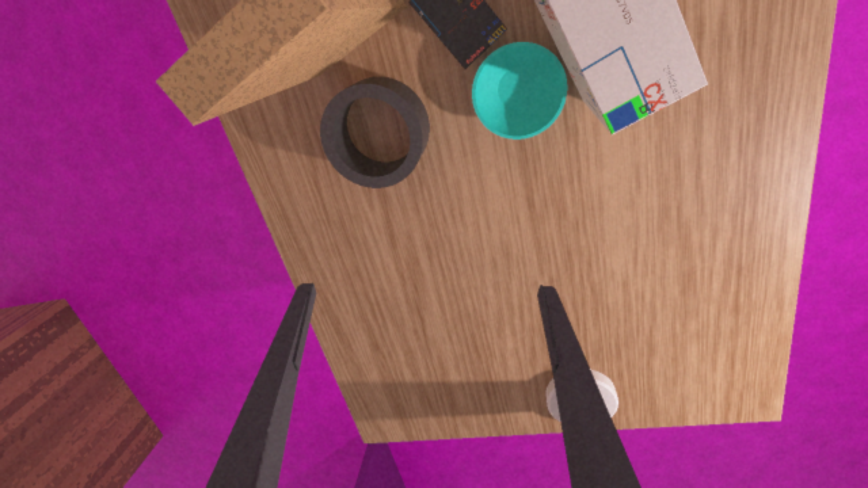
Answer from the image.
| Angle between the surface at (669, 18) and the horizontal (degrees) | 0 |
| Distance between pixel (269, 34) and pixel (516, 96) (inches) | 10.3 |
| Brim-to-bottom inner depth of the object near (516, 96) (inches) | 0.9 |
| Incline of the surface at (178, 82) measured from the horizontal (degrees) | 0 |
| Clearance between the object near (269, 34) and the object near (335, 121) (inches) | 1.0 |
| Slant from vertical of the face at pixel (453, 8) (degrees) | 90 |
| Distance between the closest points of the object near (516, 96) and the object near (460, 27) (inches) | 0.5 |
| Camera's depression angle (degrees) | 61 |
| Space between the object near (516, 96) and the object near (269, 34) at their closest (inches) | 3.3 |
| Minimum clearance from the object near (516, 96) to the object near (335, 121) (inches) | 2.0 |
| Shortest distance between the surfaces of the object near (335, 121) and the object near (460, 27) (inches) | 2.1 |
